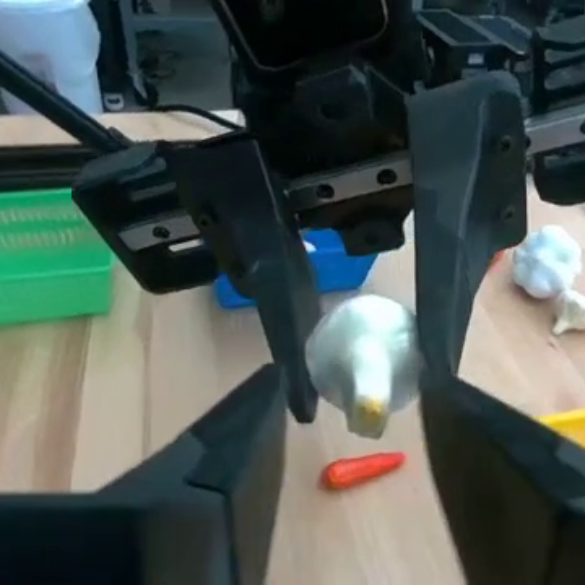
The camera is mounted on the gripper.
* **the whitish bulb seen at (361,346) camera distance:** 0.11 m
